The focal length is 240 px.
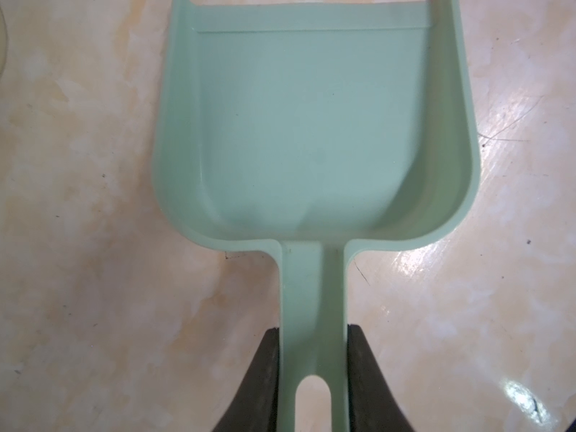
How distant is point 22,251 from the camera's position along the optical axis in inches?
6.68

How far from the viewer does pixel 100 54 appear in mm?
149

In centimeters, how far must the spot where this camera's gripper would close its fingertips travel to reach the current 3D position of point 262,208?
6.7

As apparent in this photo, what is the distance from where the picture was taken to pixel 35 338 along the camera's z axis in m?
0.18

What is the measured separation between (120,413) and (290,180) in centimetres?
18.2

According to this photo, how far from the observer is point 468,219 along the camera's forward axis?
0.13 metres

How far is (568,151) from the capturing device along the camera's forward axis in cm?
12.0

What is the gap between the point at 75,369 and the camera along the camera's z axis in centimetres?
17.4

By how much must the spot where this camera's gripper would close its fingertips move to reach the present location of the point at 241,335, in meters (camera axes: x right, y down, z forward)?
(-0.036, 0.023, 0.061)

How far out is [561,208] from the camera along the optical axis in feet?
0.41

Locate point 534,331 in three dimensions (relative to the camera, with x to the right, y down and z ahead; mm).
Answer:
(146, 64, 133)

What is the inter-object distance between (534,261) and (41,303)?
0.30 metres

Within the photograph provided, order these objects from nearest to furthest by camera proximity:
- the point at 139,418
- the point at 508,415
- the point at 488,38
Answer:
the point at 488,38
the point at 508,415
the point at 139,418

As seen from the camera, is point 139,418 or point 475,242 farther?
point 139,418

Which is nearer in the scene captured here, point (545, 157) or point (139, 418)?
point (545, 157)

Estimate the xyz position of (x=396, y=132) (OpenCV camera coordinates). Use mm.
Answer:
(60, -43, 127)

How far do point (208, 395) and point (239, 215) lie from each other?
11.4cm

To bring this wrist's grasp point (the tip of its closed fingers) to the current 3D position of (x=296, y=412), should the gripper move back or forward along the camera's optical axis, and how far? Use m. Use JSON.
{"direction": "back", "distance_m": 0.035}

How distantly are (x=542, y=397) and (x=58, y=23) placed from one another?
357mm

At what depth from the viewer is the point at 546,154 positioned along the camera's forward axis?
0.399 feet

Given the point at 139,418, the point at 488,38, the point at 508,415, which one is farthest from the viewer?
the point at 139,418

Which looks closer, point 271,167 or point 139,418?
point 271,167

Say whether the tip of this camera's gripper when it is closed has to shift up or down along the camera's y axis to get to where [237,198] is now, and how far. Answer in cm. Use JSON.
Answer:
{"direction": "up", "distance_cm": 5.7}

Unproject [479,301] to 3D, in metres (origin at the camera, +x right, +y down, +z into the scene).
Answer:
(0.114, 0.047, 0.135)

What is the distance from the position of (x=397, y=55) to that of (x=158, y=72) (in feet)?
0.45

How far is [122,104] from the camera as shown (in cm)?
15.1
